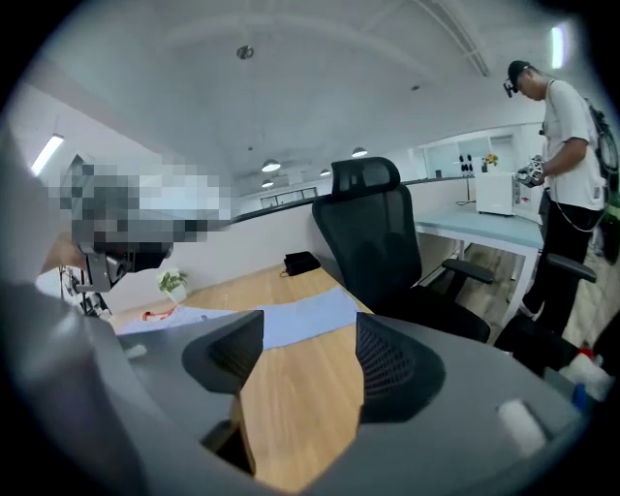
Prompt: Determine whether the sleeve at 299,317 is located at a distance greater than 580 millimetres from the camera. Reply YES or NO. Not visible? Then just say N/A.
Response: NO.

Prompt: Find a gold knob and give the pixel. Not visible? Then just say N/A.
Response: N/A

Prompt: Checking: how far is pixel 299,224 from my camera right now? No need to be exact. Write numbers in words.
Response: Six hundred sixty-one millimetres.

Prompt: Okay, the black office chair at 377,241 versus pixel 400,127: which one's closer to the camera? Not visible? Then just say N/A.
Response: The black office chair at 377,241.

